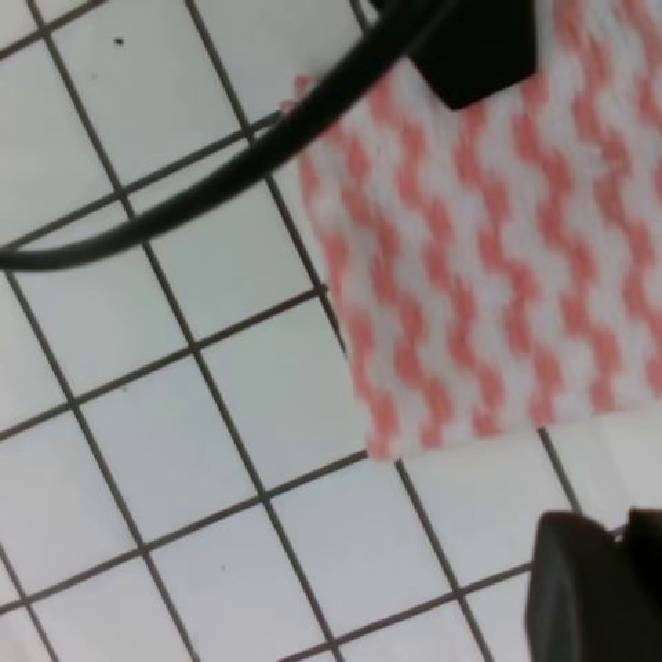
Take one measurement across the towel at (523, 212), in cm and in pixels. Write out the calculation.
Physical span ≈ 9.2 cm
Opposite edges: (499, 92), (566, 419)
Apparent span = √((566 - 499)² + (419 - 92)²) = 334 px
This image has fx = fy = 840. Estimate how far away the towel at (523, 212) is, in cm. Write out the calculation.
Depth = focal length × physical span / apparent span = 840 × 9.2 / 334 = 23.1 cm
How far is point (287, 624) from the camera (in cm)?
25.2
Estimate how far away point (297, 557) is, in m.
0.250
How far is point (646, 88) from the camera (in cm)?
22.1
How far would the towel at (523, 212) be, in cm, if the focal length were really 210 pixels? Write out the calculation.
Depth = focal length × physical span / apparent span = 210 × 9.2 / 334 = 5.8 cm
